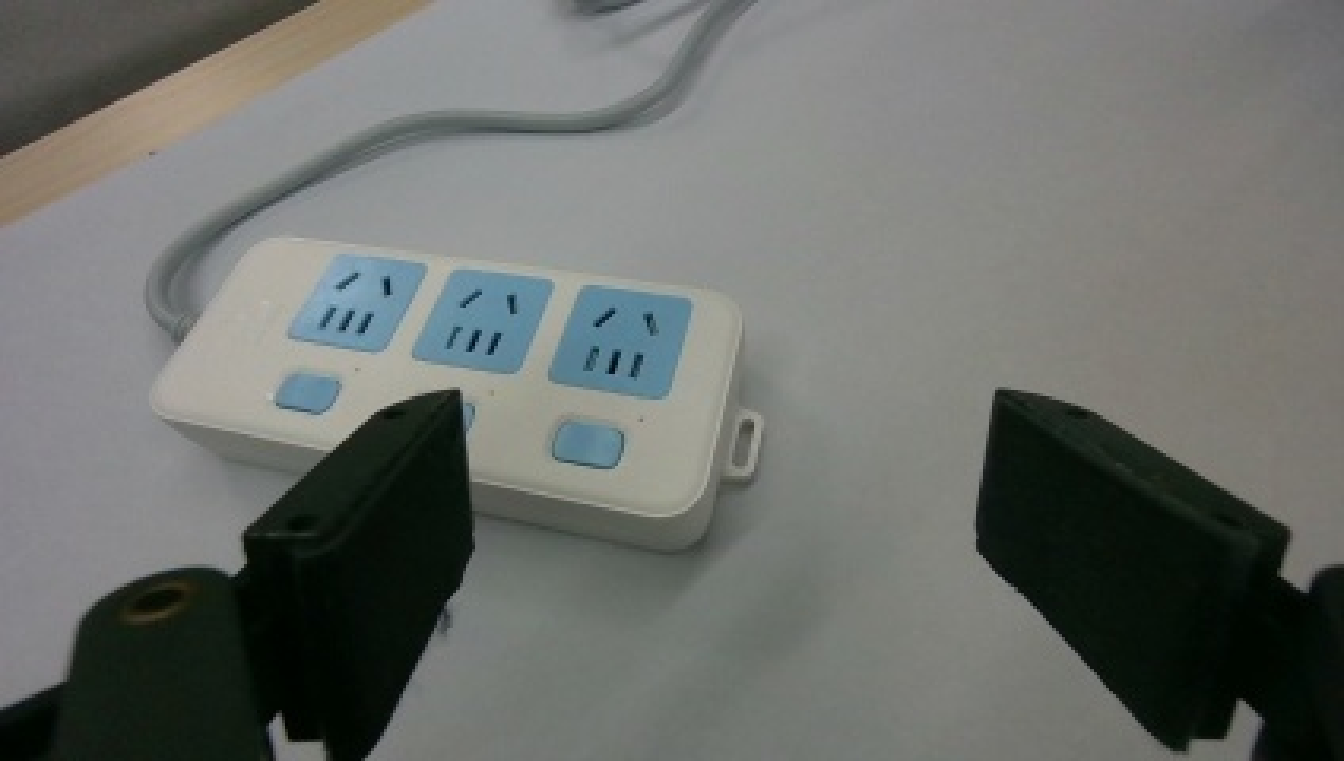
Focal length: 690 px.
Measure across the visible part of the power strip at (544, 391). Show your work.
Real size ≈ 17.6 cm
Edge pixels: (196, 322), (762, 435)
Size in pixels = √((762 - 196)² + (435 - 322)²) = 577 px
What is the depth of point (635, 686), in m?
0.18
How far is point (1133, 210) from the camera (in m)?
0.25
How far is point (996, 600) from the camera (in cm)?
18.0
